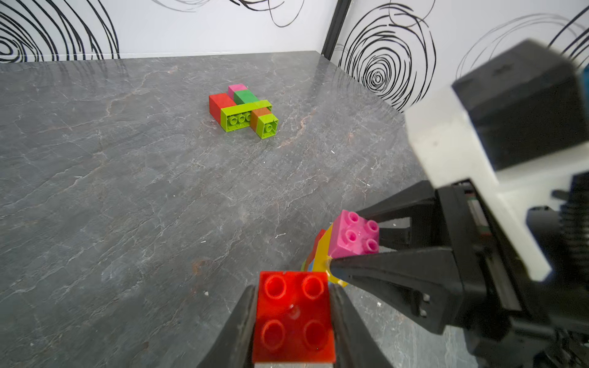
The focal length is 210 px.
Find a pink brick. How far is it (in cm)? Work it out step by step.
Pixel: (354, 235)
Endpoints: (353, 255), (354, 212)
Span in pixels = √((354 - 353)² + (255 - 212)²) = 43 px
Actual span ≈ 3.1 cm
Distance from the camera = focal length · actual span / span in pixels = 210 · 3.1 / 43 = 15.1 cm
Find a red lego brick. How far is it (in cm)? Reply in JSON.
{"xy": [293, 334], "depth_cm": 8.1}
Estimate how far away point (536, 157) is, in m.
0.070
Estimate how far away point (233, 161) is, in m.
0.322
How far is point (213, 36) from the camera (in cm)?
49.3
